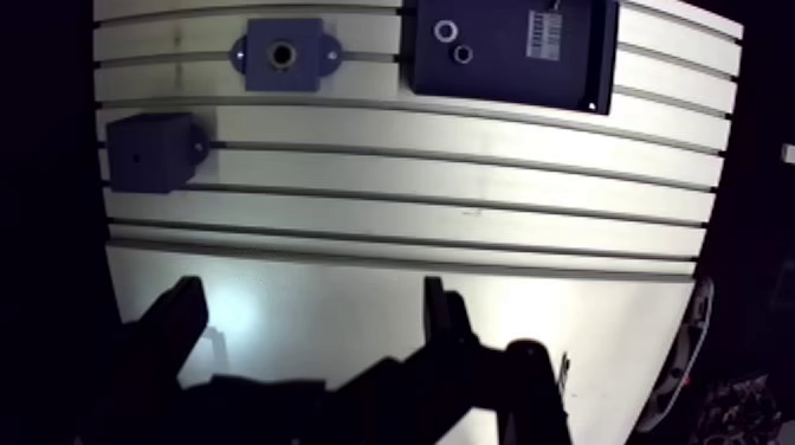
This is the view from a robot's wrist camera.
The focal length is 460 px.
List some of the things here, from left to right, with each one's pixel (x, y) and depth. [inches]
1. blue mounting block: [275, 55], 16.3 in
2. dark blue metal box: [558, 53], 16.8 in

